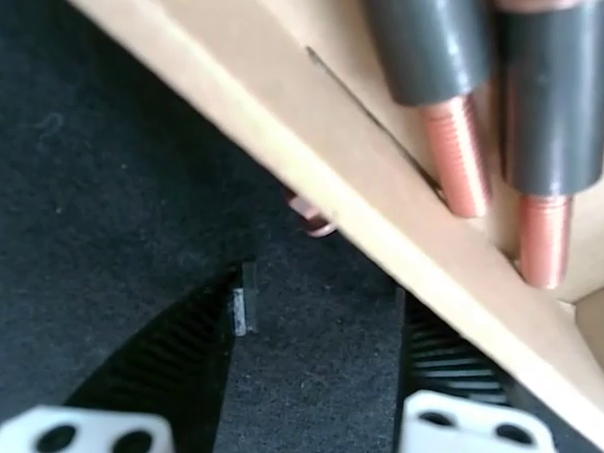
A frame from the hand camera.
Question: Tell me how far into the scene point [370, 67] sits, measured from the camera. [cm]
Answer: The depth is 9.1 centimetres.

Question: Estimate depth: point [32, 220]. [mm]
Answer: It's roughly 125 millimetres from the lens.

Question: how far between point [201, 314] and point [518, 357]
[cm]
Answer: About 6.6 centimetres, straight-line.

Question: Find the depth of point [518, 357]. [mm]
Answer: Around 87 millimetres.

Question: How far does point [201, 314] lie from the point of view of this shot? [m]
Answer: Looks like 0.105 metres.

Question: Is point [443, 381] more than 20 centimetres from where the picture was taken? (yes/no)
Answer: no

